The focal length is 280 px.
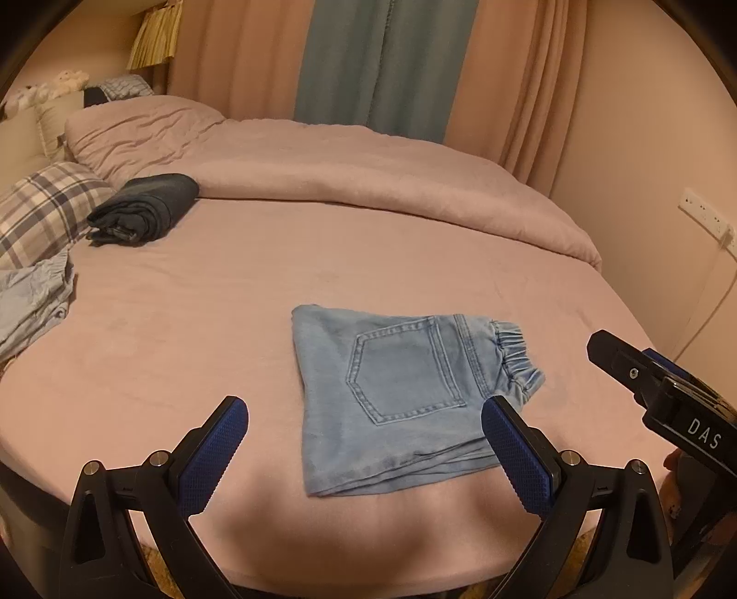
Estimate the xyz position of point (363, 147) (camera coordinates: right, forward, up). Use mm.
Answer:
(-11, 886, 591)

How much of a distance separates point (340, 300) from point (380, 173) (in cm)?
42.2

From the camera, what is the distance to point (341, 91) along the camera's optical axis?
3.438ft

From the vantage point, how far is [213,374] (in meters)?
0.265

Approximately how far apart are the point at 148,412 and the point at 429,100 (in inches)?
59.67

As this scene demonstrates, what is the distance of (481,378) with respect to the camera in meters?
0.255

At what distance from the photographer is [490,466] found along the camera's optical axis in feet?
0.752

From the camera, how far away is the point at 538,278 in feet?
1.798

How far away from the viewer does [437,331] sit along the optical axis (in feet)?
0.920

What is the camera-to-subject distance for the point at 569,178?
1.155 m

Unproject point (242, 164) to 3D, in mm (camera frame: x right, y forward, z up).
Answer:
(-308, 590, 372)

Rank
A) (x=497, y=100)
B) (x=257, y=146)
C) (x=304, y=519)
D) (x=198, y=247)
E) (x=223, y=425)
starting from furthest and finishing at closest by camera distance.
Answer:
1. (x=497, y=100)
2. (x=257, y=146)
3. (x=198, y=247)
4. (x=304, y=519)
5. (x=223, y=425)

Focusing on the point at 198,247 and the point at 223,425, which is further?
the point at 198,247

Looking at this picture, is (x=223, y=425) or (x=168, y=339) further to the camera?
(x=168, y=339)

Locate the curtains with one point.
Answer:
[387,60]

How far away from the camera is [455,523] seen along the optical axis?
188 mm

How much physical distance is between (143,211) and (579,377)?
811 millimetres

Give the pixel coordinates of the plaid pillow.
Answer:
(42,208)

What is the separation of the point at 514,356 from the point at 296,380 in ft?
0.725

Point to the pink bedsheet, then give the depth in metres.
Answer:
(231,295), 0.359 metres
